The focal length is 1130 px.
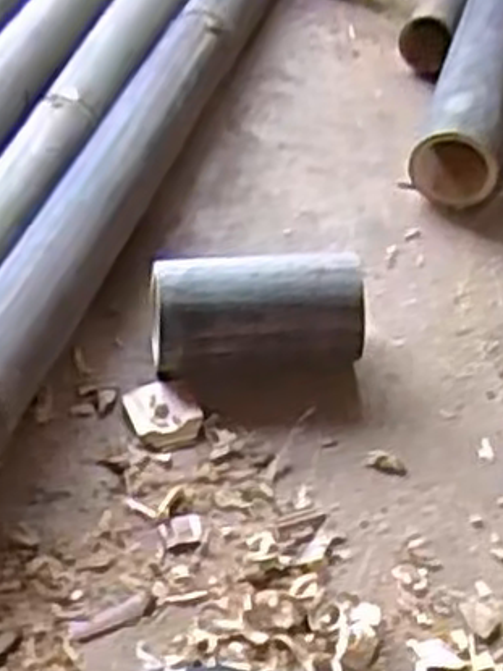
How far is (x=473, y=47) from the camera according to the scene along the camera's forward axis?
3.156ft

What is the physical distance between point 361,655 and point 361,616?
0.026 metres

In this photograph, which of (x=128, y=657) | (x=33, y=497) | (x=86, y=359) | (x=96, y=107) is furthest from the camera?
(x=96, y=107)

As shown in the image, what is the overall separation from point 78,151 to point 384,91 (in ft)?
1.134

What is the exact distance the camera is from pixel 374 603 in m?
0.662

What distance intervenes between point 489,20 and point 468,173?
14.8cm

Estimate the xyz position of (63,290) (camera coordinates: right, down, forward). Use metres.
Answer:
(-0.122, -0.029, 0.732)

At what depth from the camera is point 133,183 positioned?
84.1 centimetres

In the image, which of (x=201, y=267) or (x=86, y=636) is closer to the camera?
(x=86, y=636)

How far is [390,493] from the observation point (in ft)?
2.383

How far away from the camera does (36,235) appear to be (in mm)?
772

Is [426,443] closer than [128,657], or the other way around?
[128,657]

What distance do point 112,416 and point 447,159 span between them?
1.186 feet

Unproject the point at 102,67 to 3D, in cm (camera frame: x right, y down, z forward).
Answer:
(-12.4, -22.0, 95.5)

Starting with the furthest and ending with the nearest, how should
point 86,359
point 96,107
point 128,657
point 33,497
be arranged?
point 96,107 → point 86,359 → point 33,497 → point 128,657

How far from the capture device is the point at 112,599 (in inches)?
25.83

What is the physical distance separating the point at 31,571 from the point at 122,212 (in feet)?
0.914

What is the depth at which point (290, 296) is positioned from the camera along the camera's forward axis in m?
0.759

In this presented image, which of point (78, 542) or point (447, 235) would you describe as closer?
point (78, 542)

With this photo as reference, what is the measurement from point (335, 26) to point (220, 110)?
0.209 metres

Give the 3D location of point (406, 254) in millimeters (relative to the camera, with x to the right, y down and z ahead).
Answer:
(122, -62, 901)

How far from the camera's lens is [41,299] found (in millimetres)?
716

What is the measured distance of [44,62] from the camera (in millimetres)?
949
